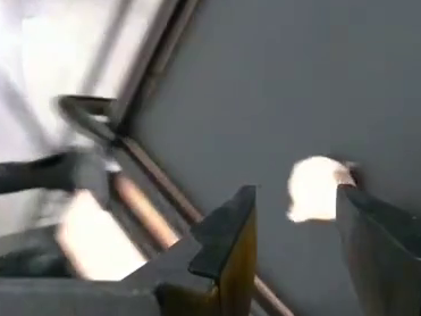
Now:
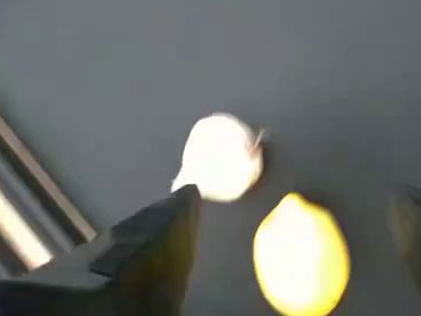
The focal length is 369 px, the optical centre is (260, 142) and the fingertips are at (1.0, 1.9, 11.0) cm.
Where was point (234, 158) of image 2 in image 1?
[326, 188]
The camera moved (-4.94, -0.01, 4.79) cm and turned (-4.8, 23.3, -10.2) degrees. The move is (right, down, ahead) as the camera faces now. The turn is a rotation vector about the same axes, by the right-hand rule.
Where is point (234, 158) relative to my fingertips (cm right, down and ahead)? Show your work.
Match in image 1: (326, 188)
Lens distortion: small
With the camera's turn undone = (326, 188) rotated by (4.8, -23.3, 10.2) degrees = (168, 154)
Shift in x = 168 − 234 = -66 px
Pixels from centre = 168 − 260 = -92 px
Depth = (focal length × move right − pixels from centre × move ahead) / shift = (369 × (-4.94) − (-92) × 4.79) / (-66) = (-1822.86 − (-440.68)) / (-66) = -1382.18 / (-66) = 20.9 cm
Right of the camera = (x − centre x) × depth / focal length = (234 − 260) × 20.9 / 369 = -1.5 cm
Down from the camera = (y − centre y) × depth / focal length = (158 − 142) × 20.9 / 369 = 0.9 cm
Offset = (right, down, depth) − fingertips = (-1.5, 0.9, 20.9) − (1.0, 1.9, 11.0) = (-2.5, -1.0, 9.9) cm
If I closed now, would that point be between the fingertips? no
